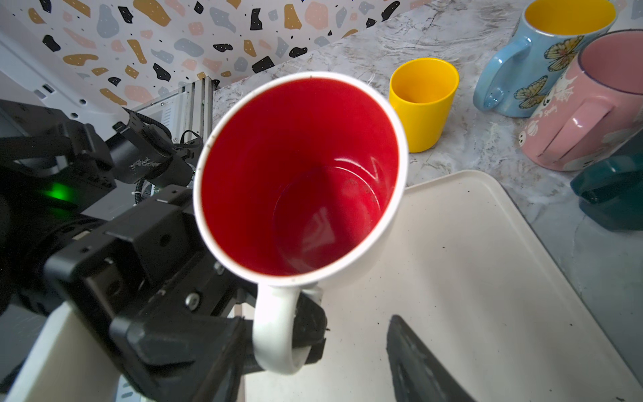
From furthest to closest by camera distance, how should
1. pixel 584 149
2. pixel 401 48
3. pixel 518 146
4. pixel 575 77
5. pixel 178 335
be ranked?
pixel 401 48 > pixel 518 146 > pixel 584 149 > pixel 575 77 > pixel 178 335

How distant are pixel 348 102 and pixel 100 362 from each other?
0.16 meters

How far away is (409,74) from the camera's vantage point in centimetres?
31.4

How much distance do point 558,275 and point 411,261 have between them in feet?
0.48

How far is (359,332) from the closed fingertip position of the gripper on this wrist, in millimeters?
205

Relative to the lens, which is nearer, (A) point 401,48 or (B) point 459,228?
(B) point 459,228

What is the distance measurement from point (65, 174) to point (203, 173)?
0.439 feet

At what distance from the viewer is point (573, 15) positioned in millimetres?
275

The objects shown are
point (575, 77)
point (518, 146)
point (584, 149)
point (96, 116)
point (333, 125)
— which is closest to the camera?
point (333, 125)

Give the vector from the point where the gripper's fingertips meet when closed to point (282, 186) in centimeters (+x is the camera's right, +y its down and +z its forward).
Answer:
(-2.0, -5.8, 4.7)

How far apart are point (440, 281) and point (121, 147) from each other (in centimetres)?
43.9

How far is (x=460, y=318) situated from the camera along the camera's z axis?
25.1cm

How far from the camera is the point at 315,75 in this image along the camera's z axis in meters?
0.10

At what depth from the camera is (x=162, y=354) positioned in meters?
0.09

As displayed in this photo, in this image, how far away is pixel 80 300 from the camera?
0.298ft

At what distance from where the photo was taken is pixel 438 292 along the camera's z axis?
0.875 ft

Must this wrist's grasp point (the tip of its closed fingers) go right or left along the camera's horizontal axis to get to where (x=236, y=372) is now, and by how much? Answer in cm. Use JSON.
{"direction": "left", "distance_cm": 2.8}

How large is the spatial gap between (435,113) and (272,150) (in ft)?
0.82

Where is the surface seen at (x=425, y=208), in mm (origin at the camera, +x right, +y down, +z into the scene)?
(151, 13, 313)

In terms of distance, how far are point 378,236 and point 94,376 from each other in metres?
0.14

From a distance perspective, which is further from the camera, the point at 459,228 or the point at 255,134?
the point at 459,228

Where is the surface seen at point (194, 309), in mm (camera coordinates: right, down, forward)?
(-57, 49, 106)

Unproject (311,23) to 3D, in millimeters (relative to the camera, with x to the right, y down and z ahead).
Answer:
(-12, -407, 560)

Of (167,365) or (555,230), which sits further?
(555,230)

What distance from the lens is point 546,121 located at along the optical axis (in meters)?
0.27

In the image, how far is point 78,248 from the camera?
0.09 metres

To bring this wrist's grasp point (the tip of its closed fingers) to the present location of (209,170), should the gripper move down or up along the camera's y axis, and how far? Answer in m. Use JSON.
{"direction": "up", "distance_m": 0.061}
